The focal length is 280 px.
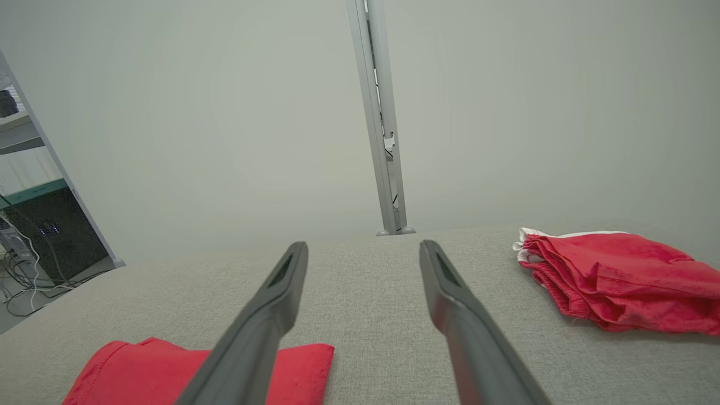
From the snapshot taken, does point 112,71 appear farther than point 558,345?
Yes

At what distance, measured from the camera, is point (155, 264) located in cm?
57.5

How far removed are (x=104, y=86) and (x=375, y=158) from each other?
2.520 feet

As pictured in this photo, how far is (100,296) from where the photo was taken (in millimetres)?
482

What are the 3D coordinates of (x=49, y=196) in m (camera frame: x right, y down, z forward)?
(-1.522, -0.136, 1.301)

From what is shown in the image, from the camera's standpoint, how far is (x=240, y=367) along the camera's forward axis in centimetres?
6.3

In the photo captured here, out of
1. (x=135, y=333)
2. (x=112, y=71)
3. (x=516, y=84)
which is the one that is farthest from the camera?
(x=112, y=71)

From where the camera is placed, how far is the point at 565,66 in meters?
0.565

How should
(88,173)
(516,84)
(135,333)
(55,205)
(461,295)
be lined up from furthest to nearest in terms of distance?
(55,205) → (88,173) → (516,84) → (135,333) → (461,295)

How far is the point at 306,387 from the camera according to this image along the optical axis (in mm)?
220

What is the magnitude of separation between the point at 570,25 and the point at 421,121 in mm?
342

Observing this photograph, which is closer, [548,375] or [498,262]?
[548,375]

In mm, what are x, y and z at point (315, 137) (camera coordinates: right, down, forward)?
(-111, -221, 708)

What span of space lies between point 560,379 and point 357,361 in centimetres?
16.0

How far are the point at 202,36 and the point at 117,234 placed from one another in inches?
28.70

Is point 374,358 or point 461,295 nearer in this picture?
point 461,295

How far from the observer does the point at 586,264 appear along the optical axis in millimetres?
244

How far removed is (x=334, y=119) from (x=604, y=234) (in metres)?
0.574

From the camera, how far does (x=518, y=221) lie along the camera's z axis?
0.716m

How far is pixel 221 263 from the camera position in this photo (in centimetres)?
50.0

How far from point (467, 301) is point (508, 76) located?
0.684 metres

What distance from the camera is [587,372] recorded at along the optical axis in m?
0.205

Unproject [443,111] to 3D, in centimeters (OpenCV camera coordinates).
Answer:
(19.6, -26.3, 64.2)
